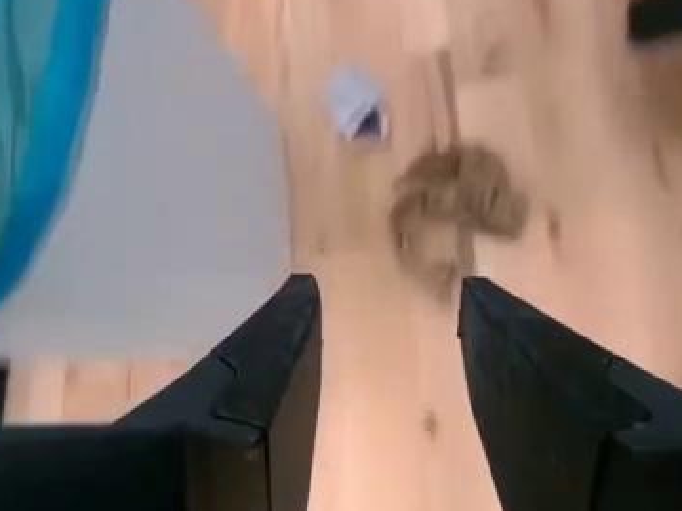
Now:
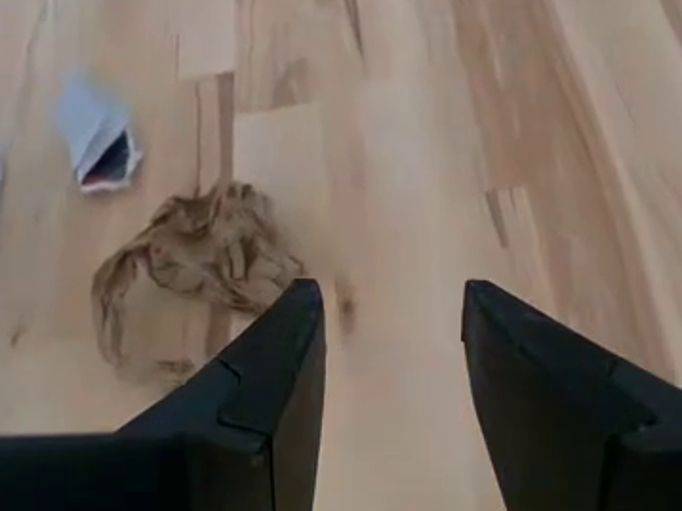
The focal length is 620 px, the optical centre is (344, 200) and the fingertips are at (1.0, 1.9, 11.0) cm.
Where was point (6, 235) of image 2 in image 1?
[296, 180]
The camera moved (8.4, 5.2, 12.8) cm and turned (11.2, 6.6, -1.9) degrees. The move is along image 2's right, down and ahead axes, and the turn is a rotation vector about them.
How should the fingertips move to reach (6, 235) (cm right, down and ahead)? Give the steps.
Same point in image 1: (296, 180)
Lens distortion: small
Corrected for the turn = (296, 180) rotated by (-11.2, -6.6, 1.9) degrees = (221, 300)
Parallax in x = 221 − 6 = 215 px
Pixels from centre = 221 − 344 = -123 px
Depth = (focal length × move right − pixels from centre × move ahead) / parallax = (620 × 8.4 − (-123) × 12.8) / 215 = (5208 − (-1574.4)) / 215 = 6782.4 / 215 = 31.5 cm
Right of the camera = (x − centre x) × depth / focal length = (6 − 344) × 31.5 / 620 = -17.2 cm
Down from the camera = (y − centre y) × depth / focal length = (235 − 200) × 31.5 / 620 = 1.8 cm
Offset = (right, down, depth) − fingertips = (-17.2, 1.8, 31.5) − (1.0, 1.9, 11.0) = (-18.2, -0.1, 20.5) cm
Between the fingers? no
